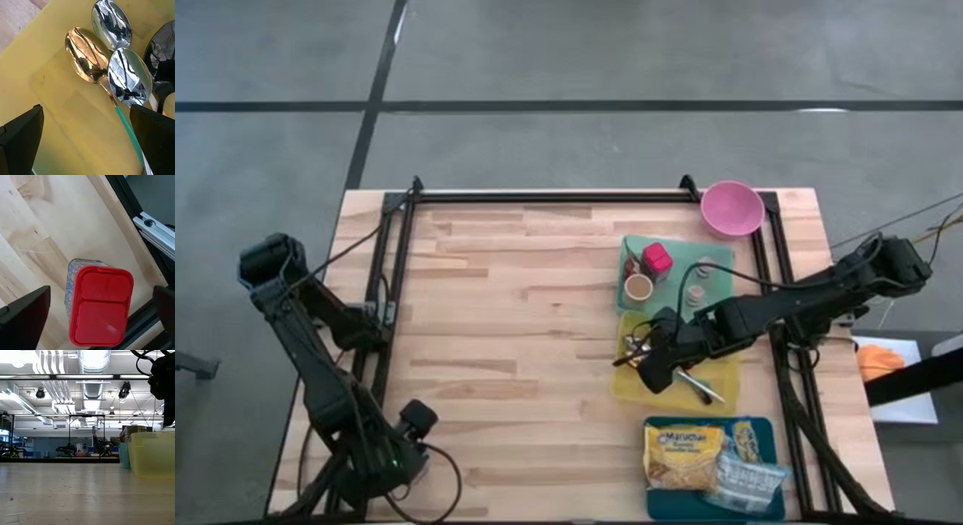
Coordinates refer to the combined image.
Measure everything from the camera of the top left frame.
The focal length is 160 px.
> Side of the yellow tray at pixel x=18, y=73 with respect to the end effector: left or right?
left
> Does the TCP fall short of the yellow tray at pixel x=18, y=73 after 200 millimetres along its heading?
no
